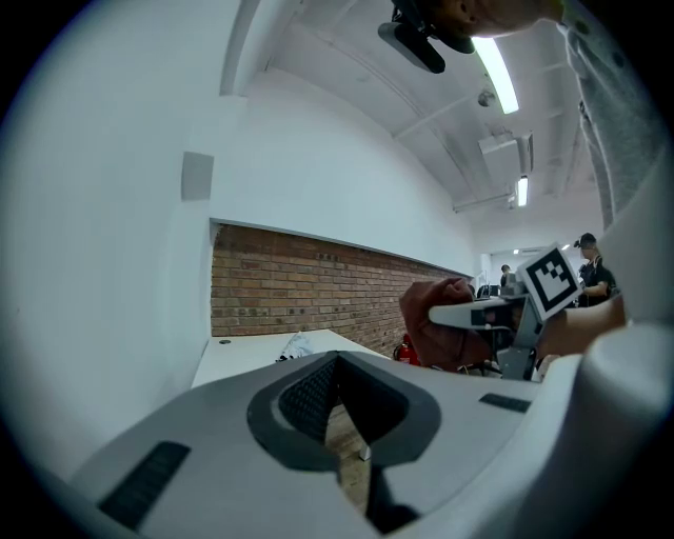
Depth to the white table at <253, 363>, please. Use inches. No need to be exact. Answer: 23 in
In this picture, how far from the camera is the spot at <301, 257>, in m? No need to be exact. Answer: 1.17 m
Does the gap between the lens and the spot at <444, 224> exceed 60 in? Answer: yes
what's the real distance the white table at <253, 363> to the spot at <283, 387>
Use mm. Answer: 693 mm
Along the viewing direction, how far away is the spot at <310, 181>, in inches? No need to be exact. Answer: 42 in
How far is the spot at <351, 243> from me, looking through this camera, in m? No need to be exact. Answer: 1.27 m
